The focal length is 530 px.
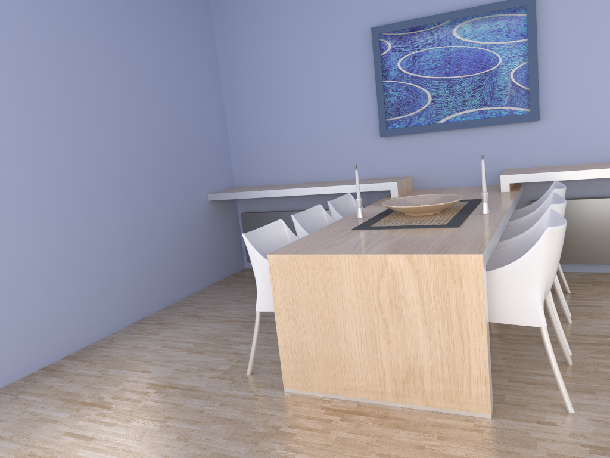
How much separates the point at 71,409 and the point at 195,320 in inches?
51.7

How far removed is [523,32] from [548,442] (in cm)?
302

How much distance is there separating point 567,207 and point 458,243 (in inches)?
82.8

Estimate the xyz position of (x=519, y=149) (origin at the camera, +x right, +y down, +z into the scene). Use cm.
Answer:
(168, -62, 415)

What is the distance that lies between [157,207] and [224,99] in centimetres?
146

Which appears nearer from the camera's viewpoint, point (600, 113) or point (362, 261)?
point (362, 261)

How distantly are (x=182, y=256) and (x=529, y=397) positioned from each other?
3094mm

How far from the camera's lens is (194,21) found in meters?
4.83

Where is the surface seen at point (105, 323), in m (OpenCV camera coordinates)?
(-1.45, 0.68, 3.83)

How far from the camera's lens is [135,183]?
413 centimetres

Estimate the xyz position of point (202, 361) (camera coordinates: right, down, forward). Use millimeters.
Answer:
(-618, 798, 3194)

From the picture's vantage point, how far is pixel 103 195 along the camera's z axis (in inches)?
151

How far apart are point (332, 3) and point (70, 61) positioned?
2.21 meters

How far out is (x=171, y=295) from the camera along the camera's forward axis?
4474mm

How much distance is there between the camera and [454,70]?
417cm

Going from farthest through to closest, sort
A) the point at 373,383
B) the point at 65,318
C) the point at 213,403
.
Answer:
the point at 65,318 > the point at 213,403 > the point at 373,383

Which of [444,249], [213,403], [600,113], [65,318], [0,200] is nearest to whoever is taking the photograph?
[444,249]

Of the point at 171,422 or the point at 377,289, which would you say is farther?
the point at 171,422

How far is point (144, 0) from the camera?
14.0ft

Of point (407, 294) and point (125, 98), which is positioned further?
point (125, 98)

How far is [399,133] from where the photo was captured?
4456 millimetres

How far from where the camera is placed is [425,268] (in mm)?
2236

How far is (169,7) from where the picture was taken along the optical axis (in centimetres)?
453
